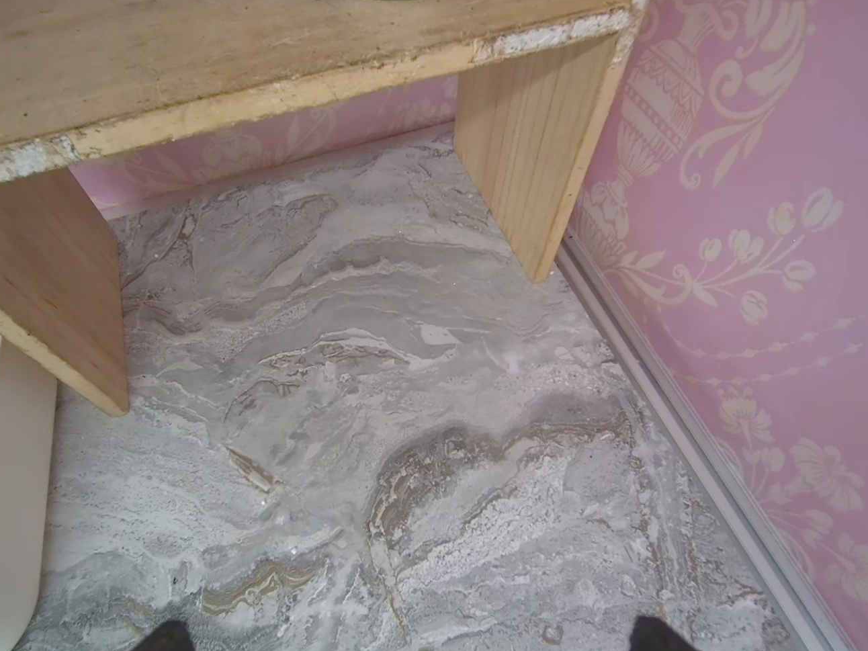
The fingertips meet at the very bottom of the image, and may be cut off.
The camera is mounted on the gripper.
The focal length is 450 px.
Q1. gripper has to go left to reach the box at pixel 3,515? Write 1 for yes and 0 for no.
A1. 1

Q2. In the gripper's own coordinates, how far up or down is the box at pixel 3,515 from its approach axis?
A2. 10.8 cm down

